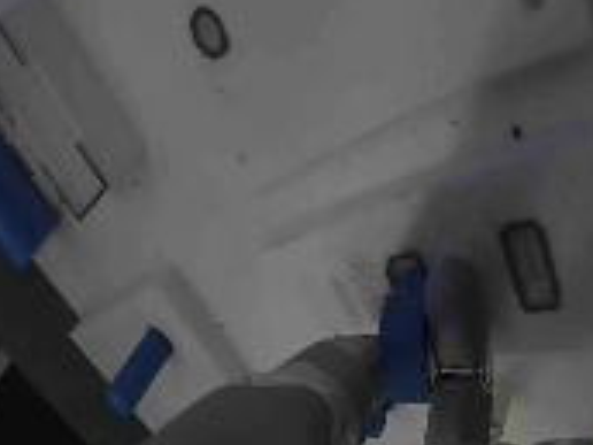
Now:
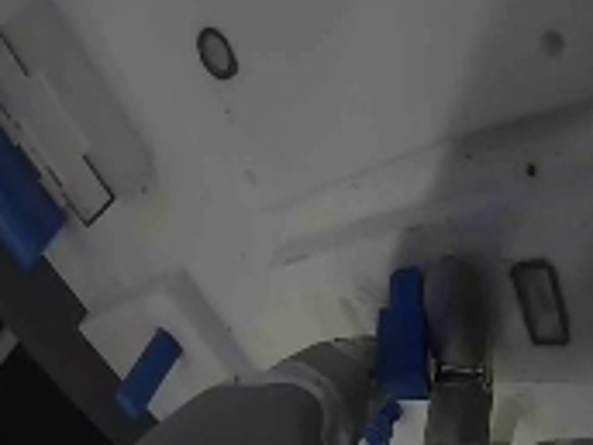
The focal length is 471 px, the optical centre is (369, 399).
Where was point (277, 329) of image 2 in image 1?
[269, 320]
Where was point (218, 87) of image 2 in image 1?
[210, 68]
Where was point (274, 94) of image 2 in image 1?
[265, 72]
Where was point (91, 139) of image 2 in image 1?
[85, 129]
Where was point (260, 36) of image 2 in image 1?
[252, 14]
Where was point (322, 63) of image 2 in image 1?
[312, 37]
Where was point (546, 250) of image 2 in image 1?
[534, 211]
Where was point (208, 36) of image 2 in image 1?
[201, 15]
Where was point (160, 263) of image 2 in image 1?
[152, 260]
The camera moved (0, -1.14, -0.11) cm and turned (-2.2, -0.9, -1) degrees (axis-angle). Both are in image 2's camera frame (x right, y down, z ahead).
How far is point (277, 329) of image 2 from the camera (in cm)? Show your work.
In image 1: (269, 320)
Lens distortion: too large to triangulate
Estimated depth ≈ 20.0 cm
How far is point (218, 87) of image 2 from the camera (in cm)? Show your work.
In image 1: (210, 68)
Lens distortion: too large to triangulate
Estimated depth ≈ 11.6 cm
